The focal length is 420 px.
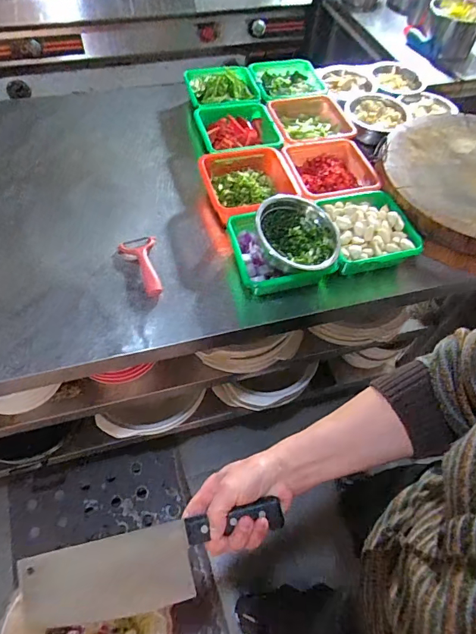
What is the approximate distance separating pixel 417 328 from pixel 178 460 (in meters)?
0.81

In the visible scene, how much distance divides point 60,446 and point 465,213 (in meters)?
1.09

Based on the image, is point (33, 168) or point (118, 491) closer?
point (33, 168)

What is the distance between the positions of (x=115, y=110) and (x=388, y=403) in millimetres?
944

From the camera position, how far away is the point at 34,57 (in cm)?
149.1

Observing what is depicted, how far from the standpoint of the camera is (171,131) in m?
1.02

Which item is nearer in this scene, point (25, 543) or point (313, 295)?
point (313, 295)

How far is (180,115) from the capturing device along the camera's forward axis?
106.0 centimetres

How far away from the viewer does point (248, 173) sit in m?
0.88

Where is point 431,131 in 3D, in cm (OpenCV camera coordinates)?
(43.0, -41.3, 93.5)

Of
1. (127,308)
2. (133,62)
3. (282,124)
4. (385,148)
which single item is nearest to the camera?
(127,308)

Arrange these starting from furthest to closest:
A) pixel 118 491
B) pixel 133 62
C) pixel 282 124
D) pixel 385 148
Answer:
pixel 133 62, pixel 118 491, pixel 282 124, pixel 385 148

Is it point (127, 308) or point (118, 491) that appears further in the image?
point (118, 491)

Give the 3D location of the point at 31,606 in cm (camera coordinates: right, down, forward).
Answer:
(-21.1, 29.8, 43.0)

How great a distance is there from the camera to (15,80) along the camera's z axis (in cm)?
156.3

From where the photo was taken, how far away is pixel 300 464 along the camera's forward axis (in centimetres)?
43.7

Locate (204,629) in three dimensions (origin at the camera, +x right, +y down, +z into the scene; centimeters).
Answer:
(-9.0, 83.3, 111.7)

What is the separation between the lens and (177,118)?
1055 millimetres

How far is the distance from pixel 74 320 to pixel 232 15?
156.8 centimetres

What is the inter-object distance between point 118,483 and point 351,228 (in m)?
1.01

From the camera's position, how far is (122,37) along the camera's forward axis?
1.55 meters

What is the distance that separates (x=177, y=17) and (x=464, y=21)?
973 millimetres

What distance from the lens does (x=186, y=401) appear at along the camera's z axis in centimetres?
111.2
